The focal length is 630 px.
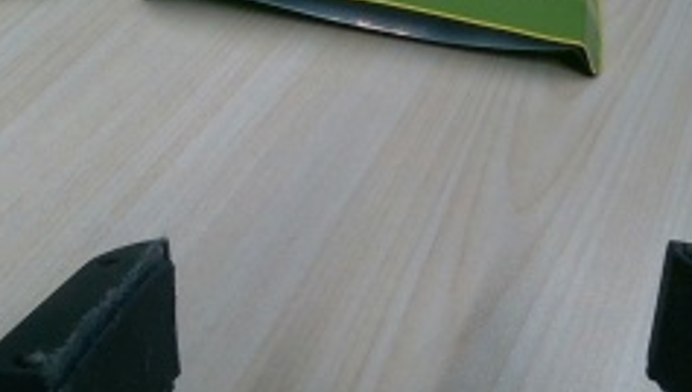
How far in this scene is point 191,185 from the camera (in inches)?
5.93

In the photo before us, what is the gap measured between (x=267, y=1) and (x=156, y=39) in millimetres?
33

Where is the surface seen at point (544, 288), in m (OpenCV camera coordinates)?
(0.047, 0.022, 0.147)

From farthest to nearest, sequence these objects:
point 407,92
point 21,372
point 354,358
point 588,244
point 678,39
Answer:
point 678,39 → point 407,92 → point 588,244 → point 354,358 → point 21,372

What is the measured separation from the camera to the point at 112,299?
75mm

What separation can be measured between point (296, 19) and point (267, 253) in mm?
78

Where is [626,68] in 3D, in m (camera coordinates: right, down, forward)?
(0.086, -0.039, 0.193)

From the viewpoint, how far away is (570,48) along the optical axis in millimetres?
185

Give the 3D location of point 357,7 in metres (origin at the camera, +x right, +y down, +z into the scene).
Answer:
(0.003, -0.054, 0.186)

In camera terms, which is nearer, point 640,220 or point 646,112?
point 640,220

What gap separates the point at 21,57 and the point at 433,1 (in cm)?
11.0

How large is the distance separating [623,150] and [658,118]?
1.9 centimetres

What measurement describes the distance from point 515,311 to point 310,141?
0.065m

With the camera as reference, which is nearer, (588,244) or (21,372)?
(21,372)

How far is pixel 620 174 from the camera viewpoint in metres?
0.169

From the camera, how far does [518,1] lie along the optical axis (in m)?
0.182

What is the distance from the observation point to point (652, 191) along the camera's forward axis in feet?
0.548

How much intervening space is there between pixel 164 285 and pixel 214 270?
0.053 meters

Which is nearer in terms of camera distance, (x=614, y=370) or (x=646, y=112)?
(x=614, y=370)

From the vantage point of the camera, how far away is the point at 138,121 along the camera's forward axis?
6.27 inches

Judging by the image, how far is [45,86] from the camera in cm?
16.2

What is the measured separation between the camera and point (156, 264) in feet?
0.278

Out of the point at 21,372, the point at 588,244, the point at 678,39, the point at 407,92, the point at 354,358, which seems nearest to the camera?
the point at 21,372
